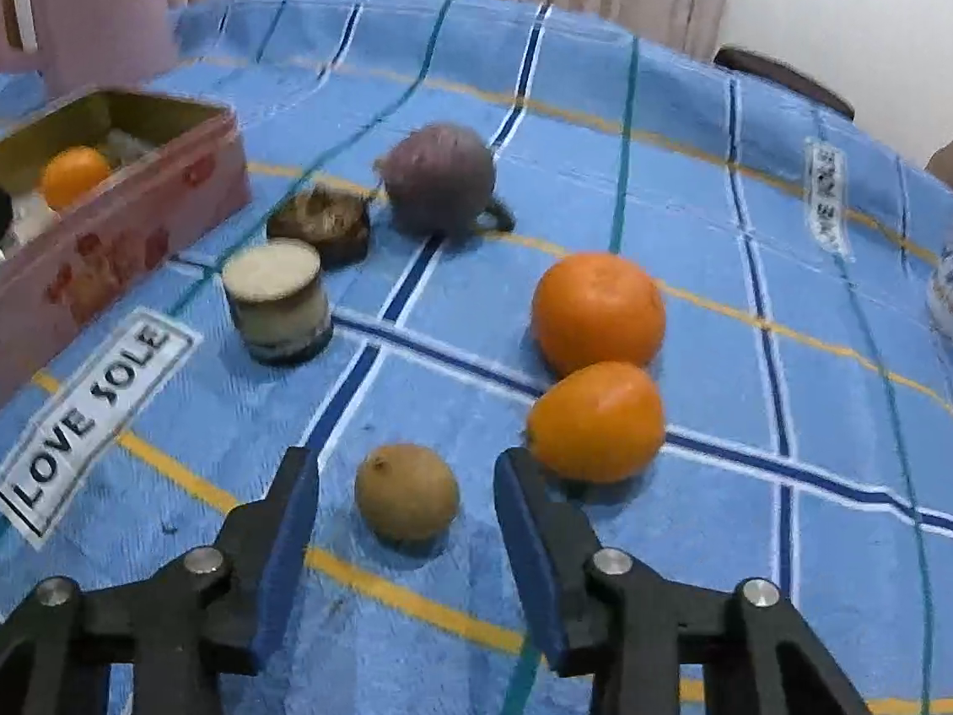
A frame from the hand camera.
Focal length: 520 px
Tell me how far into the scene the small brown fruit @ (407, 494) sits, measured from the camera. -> Approx. 12.0 cm.
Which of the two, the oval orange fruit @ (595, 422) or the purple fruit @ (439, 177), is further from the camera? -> The purple fruit.
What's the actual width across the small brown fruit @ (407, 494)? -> Approx. 2.8 cm.
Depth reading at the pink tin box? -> Approx. 17.3 cm.
